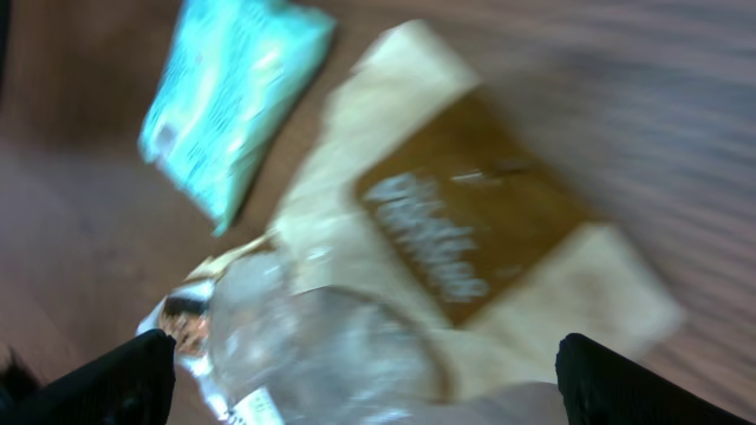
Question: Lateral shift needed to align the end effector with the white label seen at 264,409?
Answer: Left 2.2 in

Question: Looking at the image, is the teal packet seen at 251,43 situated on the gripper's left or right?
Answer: Left

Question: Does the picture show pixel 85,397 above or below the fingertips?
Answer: Below

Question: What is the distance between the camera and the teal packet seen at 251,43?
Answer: ~6.6 in

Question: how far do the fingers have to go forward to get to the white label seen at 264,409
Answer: ~2.3 in

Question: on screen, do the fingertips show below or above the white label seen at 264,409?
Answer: Above

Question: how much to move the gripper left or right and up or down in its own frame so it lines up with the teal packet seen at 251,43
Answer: Left 2.2 in, then up 2.7 in

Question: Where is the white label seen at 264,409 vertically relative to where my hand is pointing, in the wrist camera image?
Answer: Down 3.8 in

